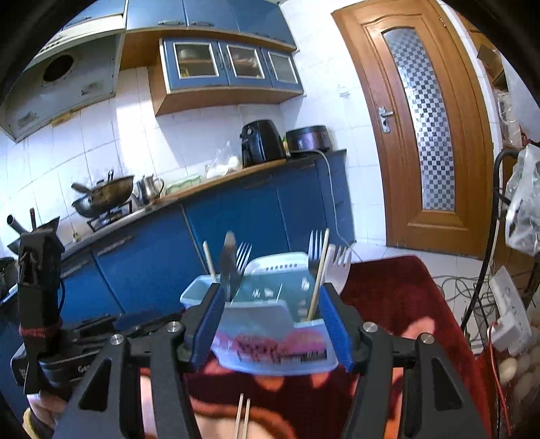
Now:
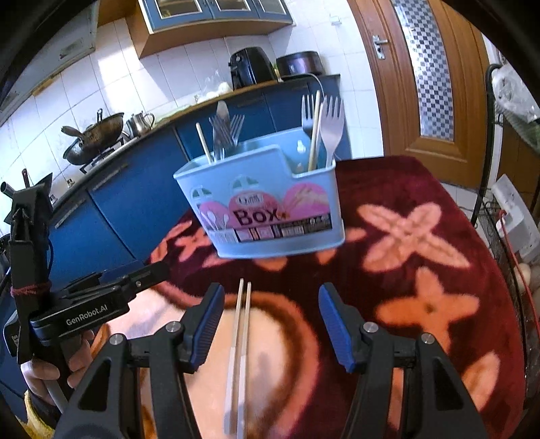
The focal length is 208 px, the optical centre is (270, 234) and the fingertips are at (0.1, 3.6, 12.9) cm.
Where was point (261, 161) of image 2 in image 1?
[267, 312]
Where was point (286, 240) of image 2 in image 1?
[283, 366]
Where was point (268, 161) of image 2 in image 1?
[273, 313]
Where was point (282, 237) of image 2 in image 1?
[281, 363]
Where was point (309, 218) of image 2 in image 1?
[307, 353]
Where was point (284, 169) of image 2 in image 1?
[287, 321]
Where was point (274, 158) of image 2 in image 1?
[279, 311]
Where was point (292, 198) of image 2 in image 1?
[291, 340]
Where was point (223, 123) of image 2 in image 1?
[231, 249]
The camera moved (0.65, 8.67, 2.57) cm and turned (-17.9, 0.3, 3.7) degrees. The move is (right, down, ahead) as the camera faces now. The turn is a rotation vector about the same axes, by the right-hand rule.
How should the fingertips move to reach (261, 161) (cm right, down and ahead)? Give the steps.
In image 1: (267, 312)
Lens distortion: too large to triangulate
Estimated depth ≈ 19.6 cm
Right of the camera ≈ -0.9 cm
Down from the camera ≈ -7.2 cm
From the fingertips = (right, down, depth) - fingertips = (-0.9, -7.2, 19.6) - (0.1, 3.6, 12.9) = (-1.0, -10.8, 6.7) cm
Is that point where the fingertips would close? no
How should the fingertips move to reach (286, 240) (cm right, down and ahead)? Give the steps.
In image 1: (283, 366)
Lens distortion: too large to triangulate
Estimated depth ≈ 26.0 cm
Right of the camera = (x - centre x) × depth / focal length = (286 - 270) × 26.0 / 208 = 2.0 cm
Down from the camera = (y - centre y) × depth / focal length = (240 - 234) × 26.0 / 208 = 0.8 cm
From the fingertips = (right, down, depth) - fingertips = (2.0, 0.8, 26.0) - (0.1, 3.6, 12.9) = (1.9, -2.8, 13.1) cm
Is that point where the fingertips would close? no
